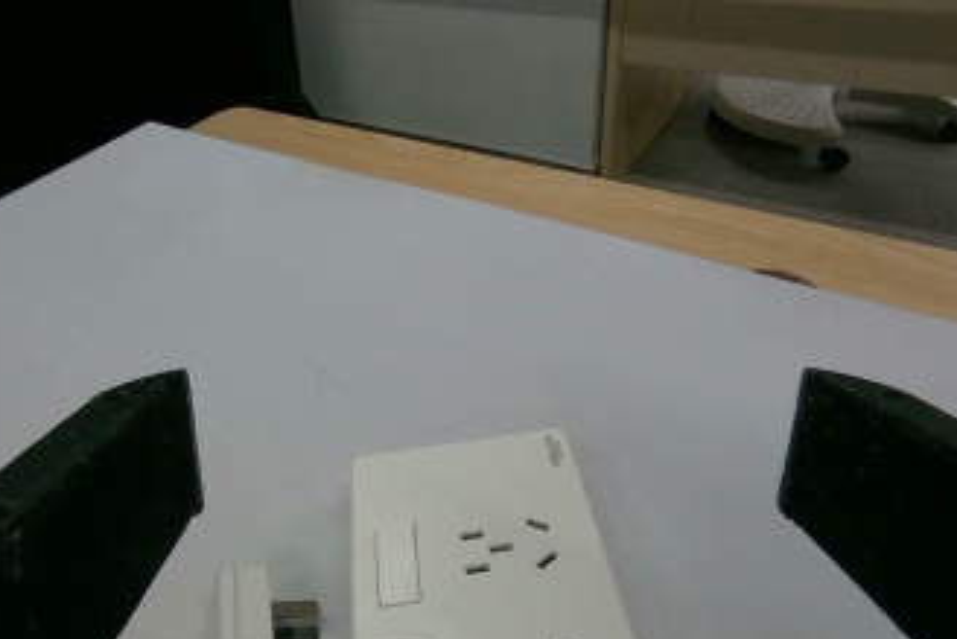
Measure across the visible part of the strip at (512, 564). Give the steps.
Physical span ≈ 8.5 cm
Edges: (351, 564), (608, 564)
Span in the image = 608 - 351 = 257 px
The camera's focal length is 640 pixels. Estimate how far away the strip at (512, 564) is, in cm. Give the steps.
Distance from the camera = focal length * physical span / span in the image = 640 * 8.5 / 257 = 21.2 cm
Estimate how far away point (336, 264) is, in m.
0.391
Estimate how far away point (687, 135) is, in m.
1.734
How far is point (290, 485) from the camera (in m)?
0.271
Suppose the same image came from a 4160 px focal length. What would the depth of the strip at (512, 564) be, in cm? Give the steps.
Distance from the camera = focal length * physical span / span in the image = 4160 * 8.5 / 257 = 137.6 cm
